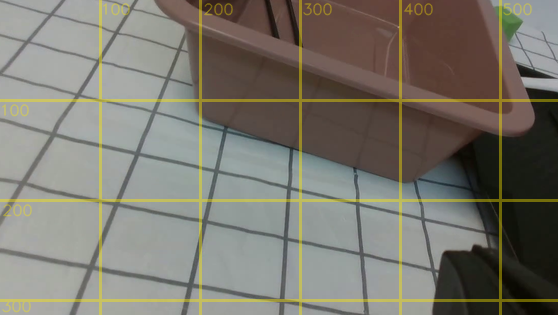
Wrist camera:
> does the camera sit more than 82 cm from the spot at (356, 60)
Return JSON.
{"estimate": false}
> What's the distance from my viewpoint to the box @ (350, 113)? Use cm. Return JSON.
{"estimate_cm": 27.4}
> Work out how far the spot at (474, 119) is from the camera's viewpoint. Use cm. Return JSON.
{"estimate_cm": 24.7}
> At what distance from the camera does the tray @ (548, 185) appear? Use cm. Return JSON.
{"estimate_cm": 36.5}
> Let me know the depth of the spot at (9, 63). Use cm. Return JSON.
{"estimate_cm": 30.1}
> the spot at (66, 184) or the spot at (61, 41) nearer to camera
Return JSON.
{"estimate": "spot at (66, 184)"}
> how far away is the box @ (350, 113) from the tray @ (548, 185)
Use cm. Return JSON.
{"estimate_cm": 20.2}
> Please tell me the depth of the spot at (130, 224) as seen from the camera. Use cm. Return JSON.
{"estimate_cm": 24.3}
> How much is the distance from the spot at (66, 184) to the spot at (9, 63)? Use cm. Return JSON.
{"estimate_cm": 10.8}
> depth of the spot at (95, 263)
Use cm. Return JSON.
{"estimate_cm": 22.2}
